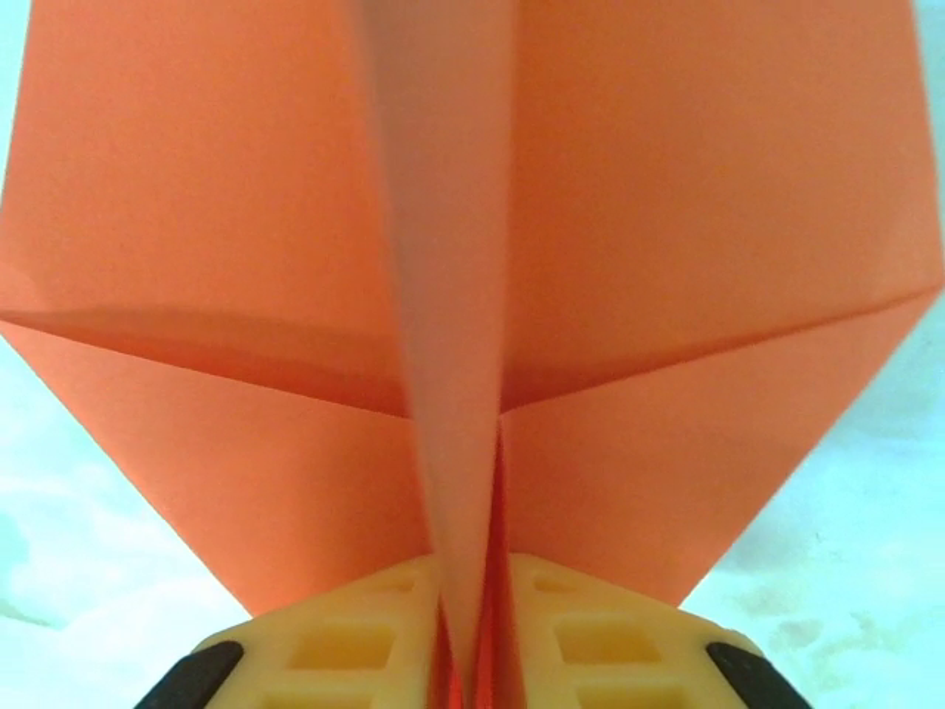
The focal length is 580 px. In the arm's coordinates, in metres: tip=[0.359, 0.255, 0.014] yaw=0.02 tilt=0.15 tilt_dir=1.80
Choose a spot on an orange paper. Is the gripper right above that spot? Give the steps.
Orange paper: at (330, 242)
Spot straight below the gripper: (477, 580)
Error right in the image ~ -0.020 m
Error up in the image ~ 0.054 m
Image right, in the arm's axes = (cos(yaw), sin(yaw)) = (cos(0.02), sin(0.02)) = (1.000, 0.020)
Image up, in the arm's axes = (-sin(yaw), cos(yaw)) = (-0.020, 1.000)
Move = error right * image right + error up * image up = -0.020 * (1.000, 0.020) + 0.054 * (-0.020, 1.000) = (-0.021, 0.054) m
New position = tip + move = (0.359, 0.255) + (-0.021, 0.054) = (0.338, 0.309) m
Length of the move = sqrt((-0.021)**2 + 0.054**2) = 0.058 m
Lined up (within 0.02 m)? 0.058 >= 0.02, so no
